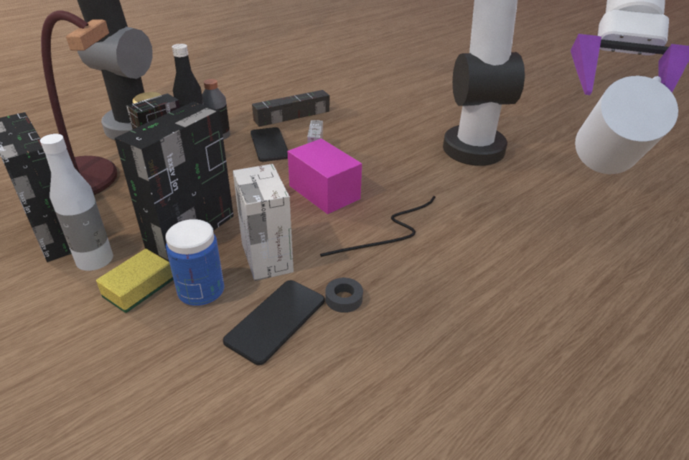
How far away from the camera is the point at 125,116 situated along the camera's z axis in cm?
122.6

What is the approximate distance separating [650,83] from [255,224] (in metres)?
0.557

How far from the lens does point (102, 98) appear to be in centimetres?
142.1

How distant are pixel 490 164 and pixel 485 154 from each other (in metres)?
0.038

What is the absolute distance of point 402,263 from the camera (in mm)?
917

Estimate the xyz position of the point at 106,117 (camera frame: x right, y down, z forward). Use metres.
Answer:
(-0.567, -0.268, 1.257)

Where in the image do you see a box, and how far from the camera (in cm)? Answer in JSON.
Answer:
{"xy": [264, 221], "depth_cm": 80.9}

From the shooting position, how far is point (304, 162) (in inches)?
40.04

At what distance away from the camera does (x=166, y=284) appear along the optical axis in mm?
861

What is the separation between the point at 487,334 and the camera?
0.794 m

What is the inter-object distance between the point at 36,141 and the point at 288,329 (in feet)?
1.607

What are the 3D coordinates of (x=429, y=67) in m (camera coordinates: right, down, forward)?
(0.266, -0.508, 1.650)

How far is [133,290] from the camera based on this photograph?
80.7 cm

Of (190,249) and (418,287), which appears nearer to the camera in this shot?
(190,249)

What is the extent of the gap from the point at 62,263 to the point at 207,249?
0.308 m

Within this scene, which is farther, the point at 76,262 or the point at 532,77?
the point at 532,77

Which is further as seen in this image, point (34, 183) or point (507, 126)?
point (507, 126)

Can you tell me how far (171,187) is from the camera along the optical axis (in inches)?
33.43
